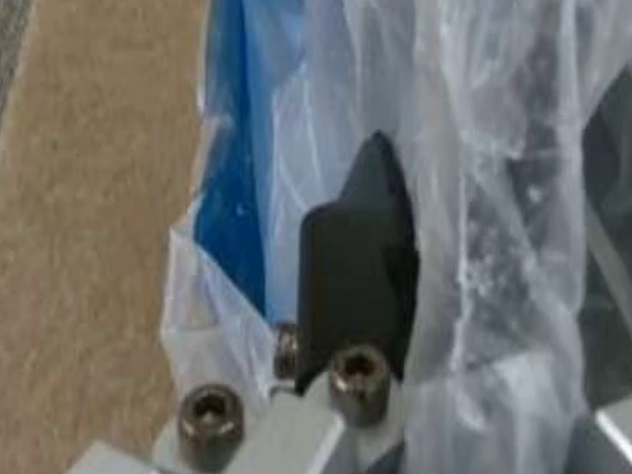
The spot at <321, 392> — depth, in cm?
10.1cm or so.
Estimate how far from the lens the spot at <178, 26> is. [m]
I'd say 0.440m.
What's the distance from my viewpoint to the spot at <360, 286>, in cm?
Maybe 11.6cm.
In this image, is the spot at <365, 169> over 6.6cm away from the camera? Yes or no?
Yes
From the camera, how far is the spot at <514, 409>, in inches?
3.7in from the camera.
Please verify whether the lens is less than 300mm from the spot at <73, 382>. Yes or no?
No
